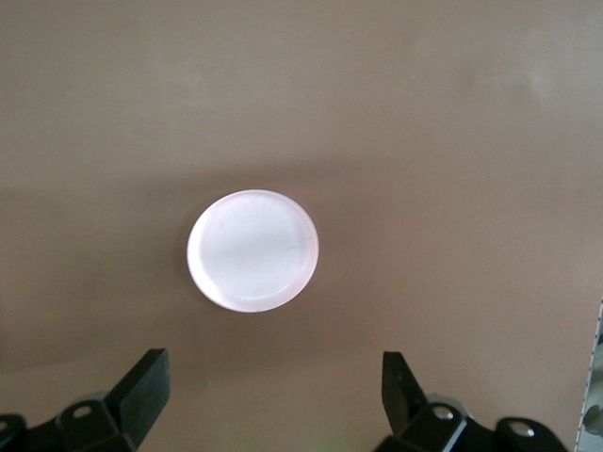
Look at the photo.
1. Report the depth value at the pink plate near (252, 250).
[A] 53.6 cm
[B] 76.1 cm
[A]
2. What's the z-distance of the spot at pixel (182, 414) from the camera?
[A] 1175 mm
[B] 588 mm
[B]
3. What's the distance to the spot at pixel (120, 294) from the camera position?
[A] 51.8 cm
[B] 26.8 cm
[A]
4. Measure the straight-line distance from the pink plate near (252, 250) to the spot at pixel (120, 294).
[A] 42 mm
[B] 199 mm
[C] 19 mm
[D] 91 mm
[B]
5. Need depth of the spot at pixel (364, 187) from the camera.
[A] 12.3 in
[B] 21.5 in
[B]
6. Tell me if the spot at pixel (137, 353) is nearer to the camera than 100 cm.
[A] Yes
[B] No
[A]
